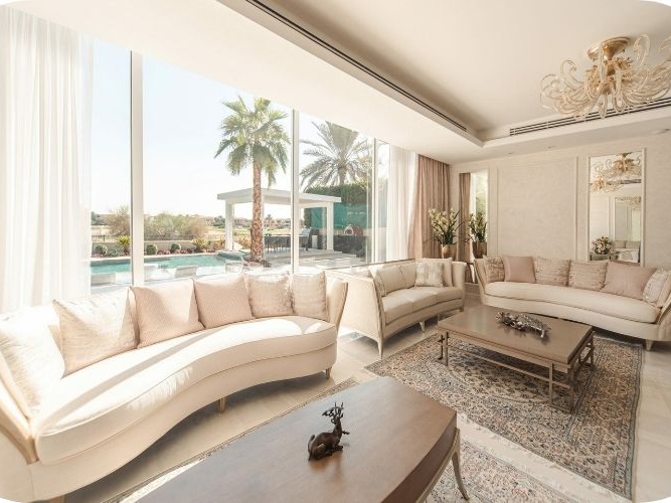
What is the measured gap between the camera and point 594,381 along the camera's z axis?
97.8 inches

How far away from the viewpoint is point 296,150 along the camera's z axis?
3876mm

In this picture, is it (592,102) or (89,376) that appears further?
(592,102)

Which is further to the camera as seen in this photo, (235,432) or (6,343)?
(235,432)

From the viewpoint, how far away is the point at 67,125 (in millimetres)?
2134

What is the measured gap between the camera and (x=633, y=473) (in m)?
1.56

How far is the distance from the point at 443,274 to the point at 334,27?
3.28m

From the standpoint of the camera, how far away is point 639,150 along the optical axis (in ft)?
13.4

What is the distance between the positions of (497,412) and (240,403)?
1.84m

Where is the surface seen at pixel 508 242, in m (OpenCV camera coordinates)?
(3.11, -0.16, 5.31)

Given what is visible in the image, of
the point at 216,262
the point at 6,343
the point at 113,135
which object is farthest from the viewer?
the point at 216,262

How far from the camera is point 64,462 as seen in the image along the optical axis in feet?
4.22

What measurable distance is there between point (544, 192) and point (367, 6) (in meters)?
4.35

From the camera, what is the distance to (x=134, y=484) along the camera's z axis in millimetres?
1507

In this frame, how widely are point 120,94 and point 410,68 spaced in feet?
8.85

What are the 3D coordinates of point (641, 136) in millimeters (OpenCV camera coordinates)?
(4198, -1582, 4060)

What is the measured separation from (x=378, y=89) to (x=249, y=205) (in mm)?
1889

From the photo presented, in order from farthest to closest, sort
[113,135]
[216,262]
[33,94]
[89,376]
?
[216,262] → [113,135] → [33,94] → [89,376]

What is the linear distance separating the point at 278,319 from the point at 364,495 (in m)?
1.76

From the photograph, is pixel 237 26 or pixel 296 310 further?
pixel 296 310

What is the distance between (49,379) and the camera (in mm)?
1500

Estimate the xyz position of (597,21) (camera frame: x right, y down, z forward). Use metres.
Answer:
(2.00, -1.76, 2.26)

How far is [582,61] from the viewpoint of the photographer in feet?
9.22
